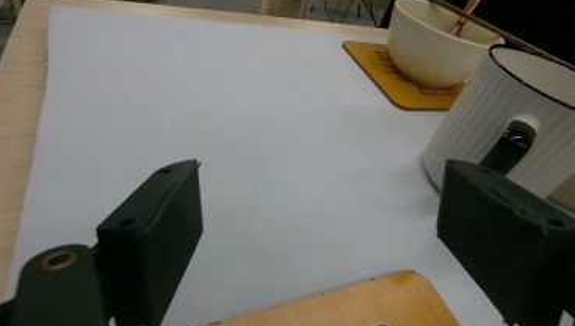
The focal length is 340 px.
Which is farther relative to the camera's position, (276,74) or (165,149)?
(276,74)

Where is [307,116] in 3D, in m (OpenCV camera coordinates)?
(0.017, -0.039, 0.284)

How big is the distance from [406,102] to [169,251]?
30.7cm

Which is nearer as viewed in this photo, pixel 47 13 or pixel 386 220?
pixel 386 220

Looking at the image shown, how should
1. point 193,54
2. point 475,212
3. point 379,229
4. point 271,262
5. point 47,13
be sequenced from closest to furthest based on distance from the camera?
point 475,212 → point 271,262 → point 379,229 → point 193,54 → point 47,13

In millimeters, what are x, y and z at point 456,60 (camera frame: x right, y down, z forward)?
(167, -101, 329)

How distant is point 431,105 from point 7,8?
71.91 inches

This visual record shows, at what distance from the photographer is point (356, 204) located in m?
0.22

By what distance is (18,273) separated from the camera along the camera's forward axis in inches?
5.68

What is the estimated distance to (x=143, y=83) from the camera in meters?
0.26

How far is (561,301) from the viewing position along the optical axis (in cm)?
6.9

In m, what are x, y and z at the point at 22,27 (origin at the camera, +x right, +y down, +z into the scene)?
(-0.247, -0.127, 0.316)

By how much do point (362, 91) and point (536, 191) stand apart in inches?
6.96

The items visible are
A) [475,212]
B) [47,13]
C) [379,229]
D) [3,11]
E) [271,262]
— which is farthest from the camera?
[3,11]

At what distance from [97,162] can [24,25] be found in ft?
0.73

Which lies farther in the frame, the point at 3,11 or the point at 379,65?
the point at 3,11

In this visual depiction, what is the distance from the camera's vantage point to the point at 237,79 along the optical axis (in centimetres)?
30.1

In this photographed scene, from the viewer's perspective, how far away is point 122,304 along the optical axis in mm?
70

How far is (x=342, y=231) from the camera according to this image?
0.668 feet

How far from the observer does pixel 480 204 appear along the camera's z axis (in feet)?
0.27

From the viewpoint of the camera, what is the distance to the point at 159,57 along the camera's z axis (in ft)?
0.97

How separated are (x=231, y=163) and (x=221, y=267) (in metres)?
0.07

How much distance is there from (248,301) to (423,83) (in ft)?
1.01
